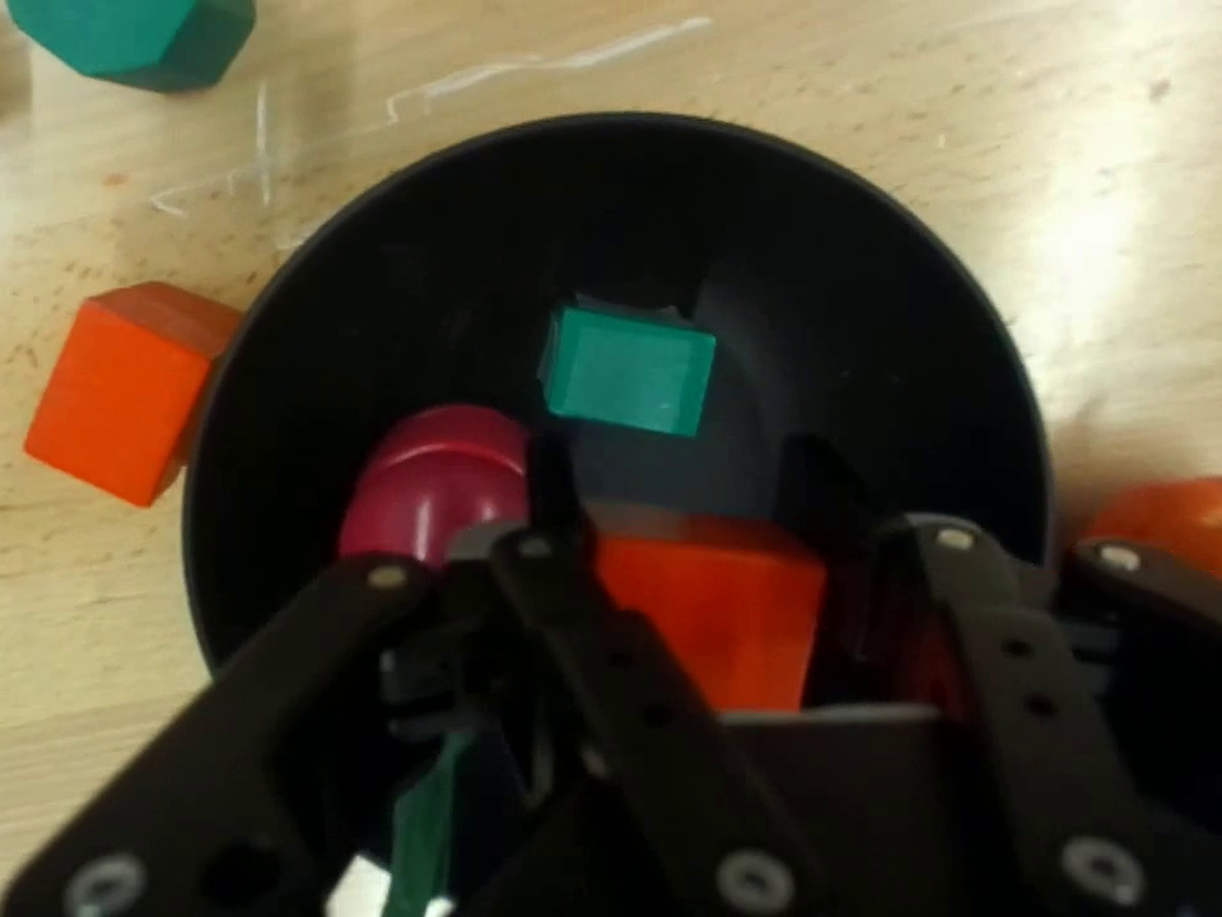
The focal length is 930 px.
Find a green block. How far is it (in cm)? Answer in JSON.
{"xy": [161, 46], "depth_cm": 18.1}
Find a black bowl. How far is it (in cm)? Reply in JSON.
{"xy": [647, 212], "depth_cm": 20.5}
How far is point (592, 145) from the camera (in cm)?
17.3
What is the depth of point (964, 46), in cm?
22.0
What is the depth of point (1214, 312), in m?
0.24
